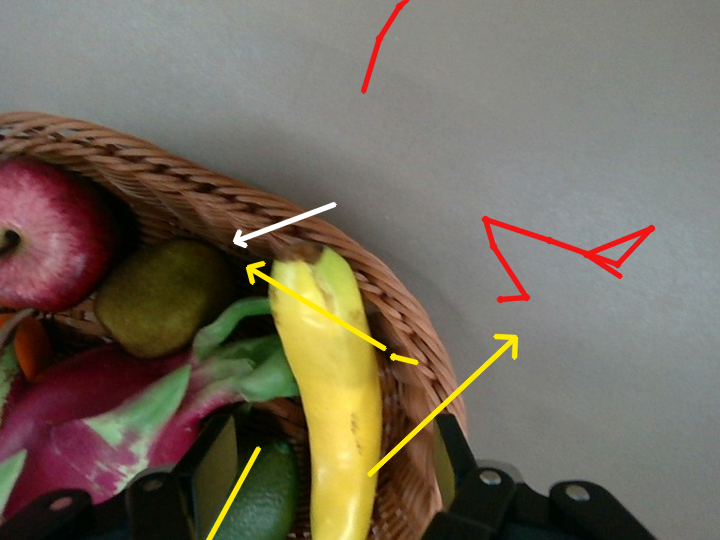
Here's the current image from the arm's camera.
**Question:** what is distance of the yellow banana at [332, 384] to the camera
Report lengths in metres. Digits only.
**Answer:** 0.186

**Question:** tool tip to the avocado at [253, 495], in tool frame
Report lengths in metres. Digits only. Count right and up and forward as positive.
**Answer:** [-0.044, -0.060, +0.050]

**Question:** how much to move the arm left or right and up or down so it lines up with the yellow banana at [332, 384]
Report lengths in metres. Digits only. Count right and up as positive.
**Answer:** [-0.002, +0.009]

